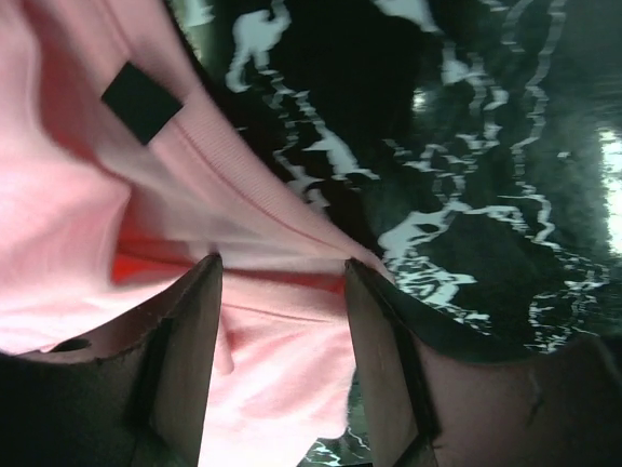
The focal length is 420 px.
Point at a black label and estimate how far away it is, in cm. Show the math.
Pixel: (140, 102)
Edges: (114, 79), (163, 124)
Apparent size = sqrt((163 - 114)^2 + (124 - 79)^2) = 67 px
Real size ≈ 1.6 cm
Depth = focal length * real size / apparent size = 420 * 1.6 / 67 = 10.0 cm
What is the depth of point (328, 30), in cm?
9.6
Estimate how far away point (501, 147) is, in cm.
11.4
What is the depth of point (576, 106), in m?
0.10
